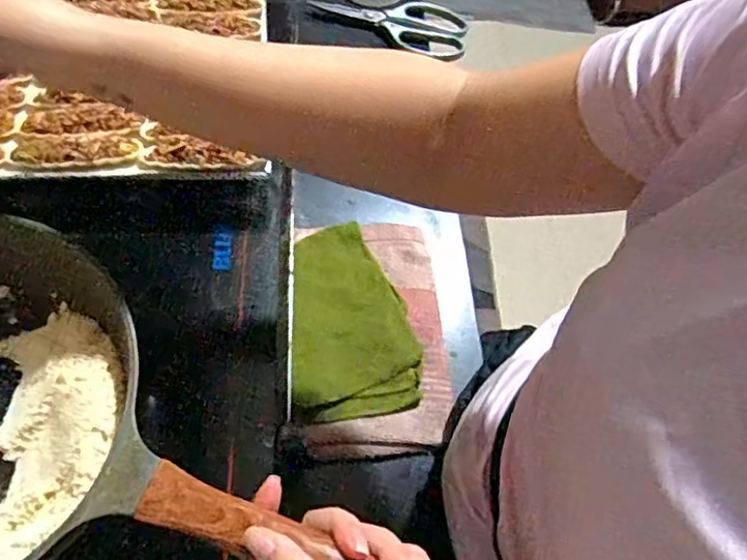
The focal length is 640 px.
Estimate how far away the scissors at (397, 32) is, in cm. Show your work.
Opposite edges: (308, 0), (465, 39)
Physical size across the line of sight ≈ 20.7 cm
Apparent size = √((465 - 308)² + (39 - 0)²) = 162 px
Distance from the camera = focal length · physical size / apparent size = 640 · 20.7 / 162 = 81.8 cm
